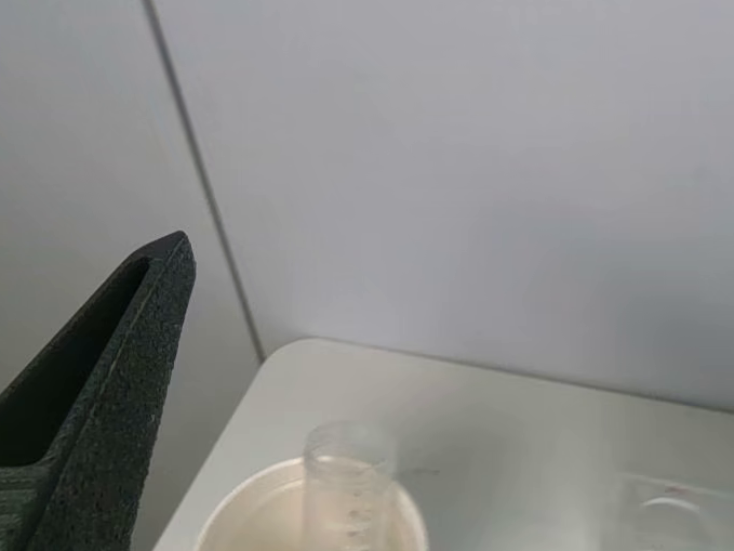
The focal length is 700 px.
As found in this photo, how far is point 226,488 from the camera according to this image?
38.4cm

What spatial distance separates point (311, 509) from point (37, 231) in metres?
0.336

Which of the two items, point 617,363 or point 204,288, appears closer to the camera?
point 617,363

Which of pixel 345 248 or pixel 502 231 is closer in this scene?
pixel 502 231

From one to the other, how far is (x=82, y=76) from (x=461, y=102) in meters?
0.206

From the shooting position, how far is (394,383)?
42.7 centimetres

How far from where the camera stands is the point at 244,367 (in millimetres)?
529

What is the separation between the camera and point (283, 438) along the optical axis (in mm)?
405

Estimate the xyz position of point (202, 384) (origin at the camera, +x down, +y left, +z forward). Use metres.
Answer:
(0.089, 0.132, 0.578)

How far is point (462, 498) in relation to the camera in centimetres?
36.3

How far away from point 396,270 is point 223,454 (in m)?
0.143

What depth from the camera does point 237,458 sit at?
1.307 ft

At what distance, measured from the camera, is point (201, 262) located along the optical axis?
45.5 centimetres

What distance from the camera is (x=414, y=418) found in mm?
406

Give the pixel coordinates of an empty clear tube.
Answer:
(347,493)

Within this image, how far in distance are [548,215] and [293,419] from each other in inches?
7.51

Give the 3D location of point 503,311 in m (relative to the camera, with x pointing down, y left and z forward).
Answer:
(0.020, -0.077, 0.387)

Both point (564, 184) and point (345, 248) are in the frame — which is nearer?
point (564, 184)
